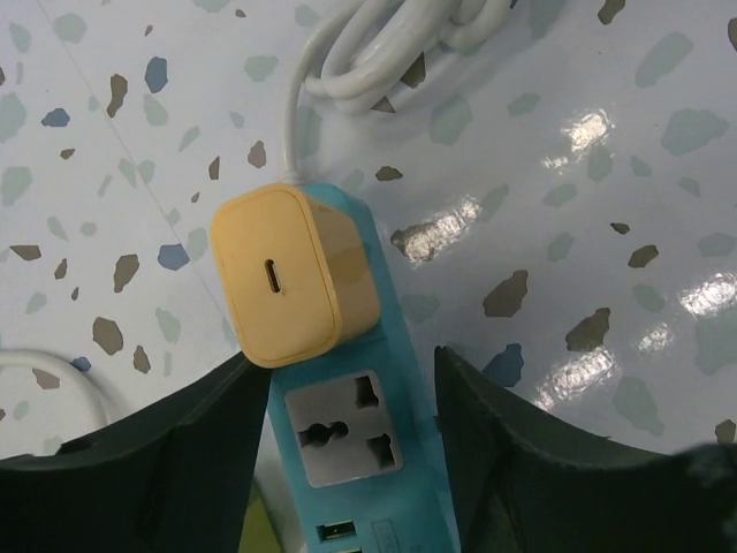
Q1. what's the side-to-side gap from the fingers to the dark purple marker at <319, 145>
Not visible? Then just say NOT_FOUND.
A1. NOT_FOUND

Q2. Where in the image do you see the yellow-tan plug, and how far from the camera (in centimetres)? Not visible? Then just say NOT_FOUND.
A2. <294, 275>, 10.8 cm

